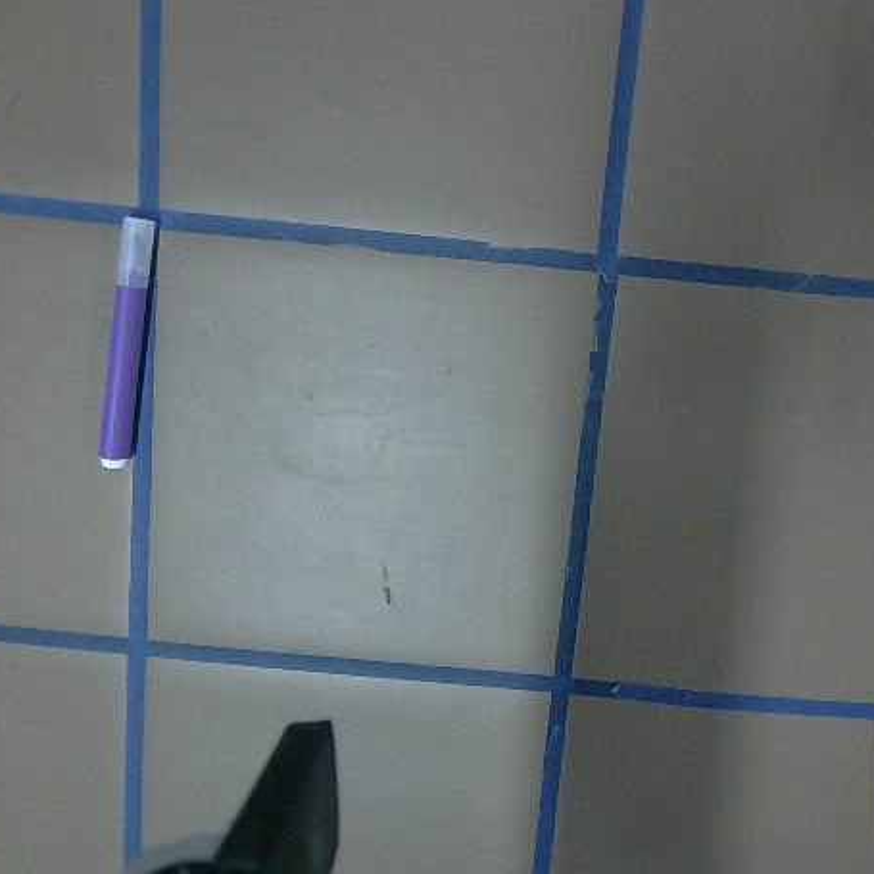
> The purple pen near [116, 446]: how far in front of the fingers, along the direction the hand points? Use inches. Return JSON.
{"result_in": 12.4}
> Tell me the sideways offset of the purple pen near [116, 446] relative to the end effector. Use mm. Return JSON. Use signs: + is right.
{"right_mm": -237}
